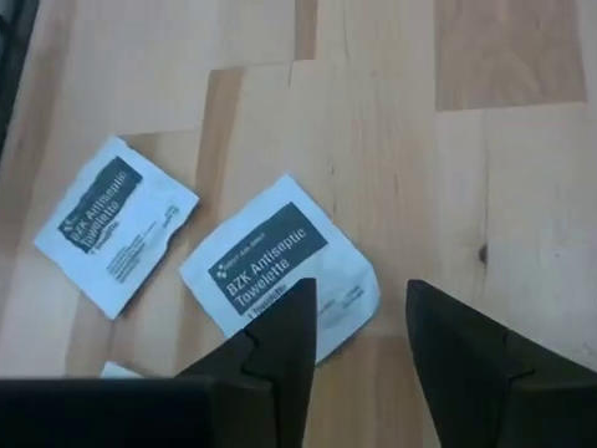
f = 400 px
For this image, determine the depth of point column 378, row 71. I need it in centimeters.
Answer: 14.2 centimeters
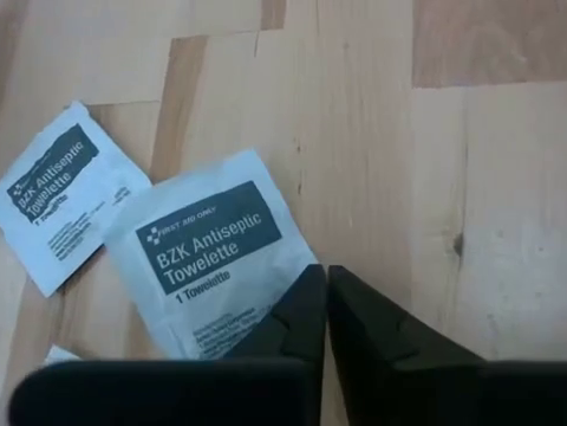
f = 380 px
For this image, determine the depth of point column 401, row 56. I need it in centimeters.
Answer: 11.5 centimeters
